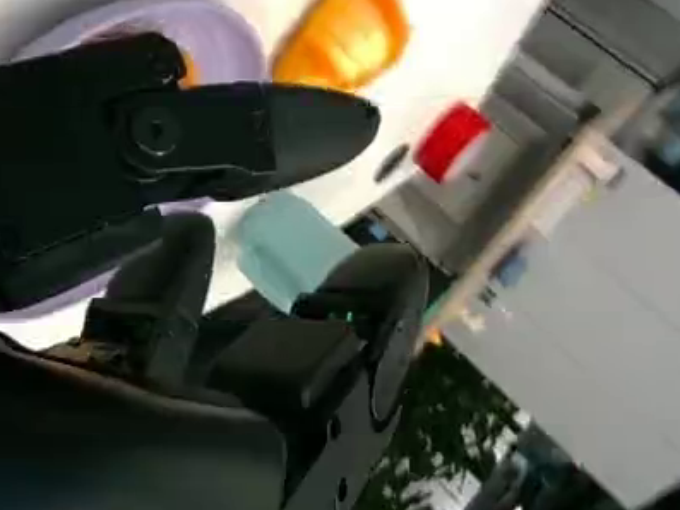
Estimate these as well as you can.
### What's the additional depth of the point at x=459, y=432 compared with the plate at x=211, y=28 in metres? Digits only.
3.80

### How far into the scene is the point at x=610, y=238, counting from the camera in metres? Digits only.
2.30

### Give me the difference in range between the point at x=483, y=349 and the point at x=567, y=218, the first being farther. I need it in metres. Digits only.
0.38

